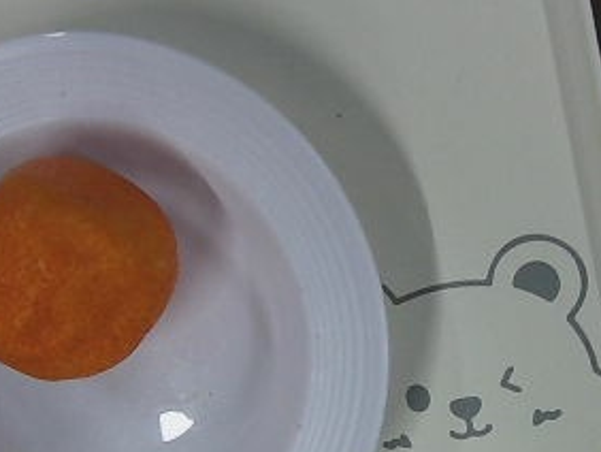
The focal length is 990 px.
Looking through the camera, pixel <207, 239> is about 38.4 centimetres away.
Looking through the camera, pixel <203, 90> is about 36.7 centimetres away.
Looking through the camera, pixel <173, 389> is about 39.1 centimetres away.
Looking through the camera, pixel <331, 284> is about 36.9 centimetres away.
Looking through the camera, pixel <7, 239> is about 31.7 centimetres away.
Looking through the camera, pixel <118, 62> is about 36.6 centimetres away.
